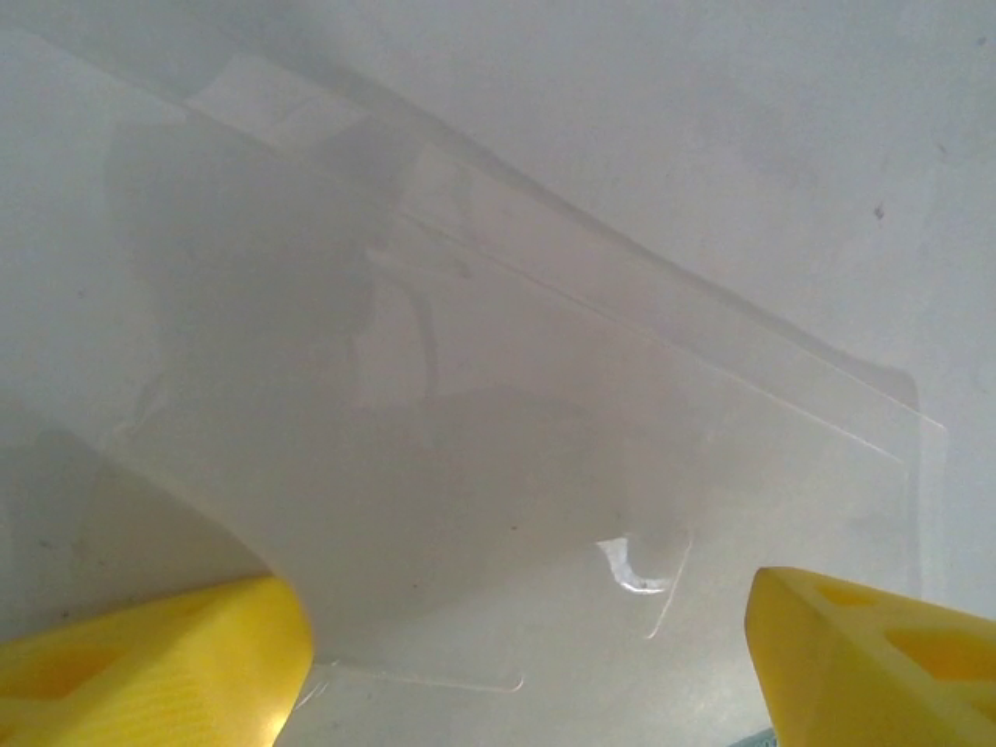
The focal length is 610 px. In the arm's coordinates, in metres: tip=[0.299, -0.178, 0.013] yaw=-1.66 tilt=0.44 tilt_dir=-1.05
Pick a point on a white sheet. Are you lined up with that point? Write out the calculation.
White sheet: pixel (467, 450)
Going straight down, the gripper lands at: (500, 587)
Offset right in the picture ~ -0.004 m
Offset up in the picture ~ 0.024 m
Picture right, in the arm's axes = (cos(yaw), sin(yaw)) = (cos(-1.66), sin(-1.66)) = (-0.089, -0.996)
Picture up, in the arm's axes = (-sin(yaw), cos(yaw)) = (0.996, -0.089)
Move = offset right * picture right + offset up * picture up = -0.004 * (-0.089, -0.996) + 0.024 * (0.996, -0.089) = (0.024, 0.002) m
New position = tip + move = (0.299, -0.178) + (0.024, 0.002) = (0.323, -0.176) m
Length of the move = sqrt(0.024**2 + 0.002**2) = 0.024 m
Lined up (within 0.02 m)? 0.024 >= 0.02, so no
